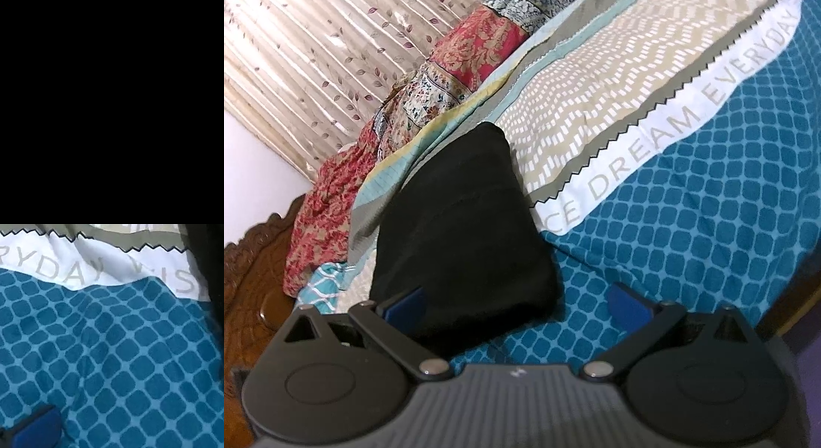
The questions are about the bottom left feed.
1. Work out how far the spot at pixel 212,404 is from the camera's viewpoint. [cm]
13.8 cm
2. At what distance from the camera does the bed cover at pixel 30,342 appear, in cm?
15.9 cm
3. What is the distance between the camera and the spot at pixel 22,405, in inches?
5.4 in
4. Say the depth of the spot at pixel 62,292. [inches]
7.2 in
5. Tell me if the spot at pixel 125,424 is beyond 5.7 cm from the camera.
yes
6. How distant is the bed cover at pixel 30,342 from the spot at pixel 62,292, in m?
0.041 m
